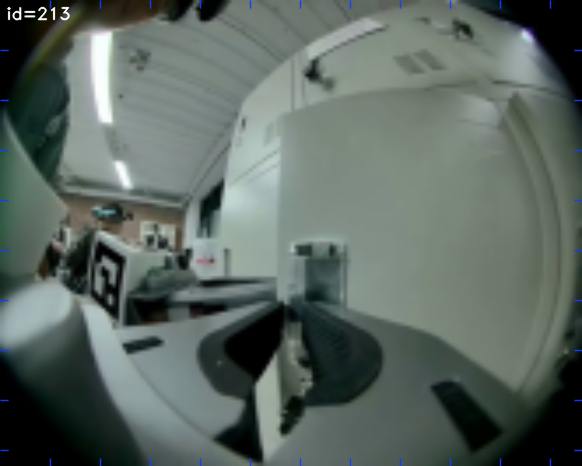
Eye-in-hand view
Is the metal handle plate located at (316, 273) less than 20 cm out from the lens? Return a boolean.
true
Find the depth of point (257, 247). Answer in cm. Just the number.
24
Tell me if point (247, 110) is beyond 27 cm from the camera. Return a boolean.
true
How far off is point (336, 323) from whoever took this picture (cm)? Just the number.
7
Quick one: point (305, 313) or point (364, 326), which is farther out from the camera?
point (305, 313)
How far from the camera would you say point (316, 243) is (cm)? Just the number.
11
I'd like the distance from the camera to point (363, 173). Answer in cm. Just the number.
10
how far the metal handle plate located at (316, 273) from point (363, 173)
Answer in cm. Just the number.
9
